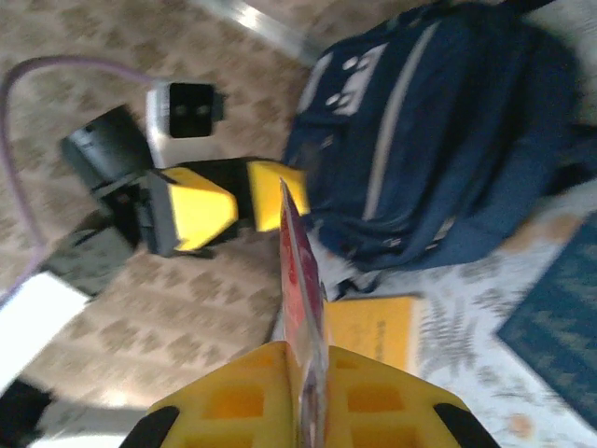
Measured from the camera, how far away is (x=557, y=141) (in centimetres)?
28.5

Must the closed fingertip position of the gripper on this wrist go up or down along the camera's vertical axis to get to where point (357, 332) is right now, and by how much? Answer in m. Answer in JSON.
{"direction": "down", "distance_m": 0.109}

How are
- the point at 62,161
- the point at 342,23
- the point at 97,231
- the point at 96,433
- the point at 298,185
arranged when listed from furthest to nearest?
the point at 342,23 > the point at 62,161 > the point at 96,433 > the point at 97,231 > the point at 298,185

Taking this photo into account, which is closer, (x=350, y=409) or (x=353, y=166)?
(x=350, y=409)

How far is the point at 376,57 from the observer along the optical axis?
0.491 metres

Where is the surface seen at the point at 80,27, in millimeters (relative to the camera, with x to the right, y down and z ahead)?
(-434, -385, 708)

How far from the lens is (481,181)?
31.0 centimetres

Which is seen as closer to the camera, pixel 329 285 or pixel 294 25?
pixel 329 285

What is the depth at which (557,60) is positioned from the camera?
1.039ft

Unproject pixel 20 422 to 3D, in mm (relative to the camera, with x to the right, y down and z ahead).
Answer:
(-302, 214, 388)

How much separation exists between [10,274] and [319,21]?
798mm

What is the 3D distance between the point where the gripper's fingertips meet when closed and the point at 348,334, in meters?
0.427

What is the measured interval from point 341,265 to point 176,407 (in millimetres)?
554

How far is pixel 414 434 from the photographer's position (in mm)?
57

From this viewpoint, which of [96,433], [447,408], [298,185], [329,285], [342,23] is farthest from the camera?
[342,23]

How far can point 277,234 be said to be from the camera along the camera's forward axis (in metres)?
0.858

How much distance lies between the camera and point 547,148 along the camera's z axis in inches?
11.01

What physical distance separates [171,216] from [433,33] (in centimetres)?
32.8

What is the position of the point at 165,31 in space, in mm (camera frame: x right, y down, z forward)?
(-289, -409, 768)

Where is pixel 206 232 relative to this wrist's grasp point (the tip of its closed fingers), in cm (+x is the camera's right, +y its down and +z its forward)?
(-5.9, -3.0, 12.8)

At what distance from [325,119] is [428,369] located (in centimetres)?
37.0

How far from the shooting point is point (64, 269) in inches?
12.68

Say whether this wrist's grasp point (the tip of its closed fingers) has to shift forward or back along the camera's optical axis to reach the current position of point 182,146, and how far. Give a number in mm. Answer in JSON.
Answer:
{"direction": "forward", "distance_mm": 185}

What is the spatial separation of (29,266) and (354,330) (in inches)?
24.04

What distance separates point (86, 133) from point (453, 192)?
32.1 cm

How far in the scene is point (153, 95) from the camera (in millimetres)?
263

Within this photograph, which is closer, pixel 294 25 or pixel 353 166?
pixel 353 166
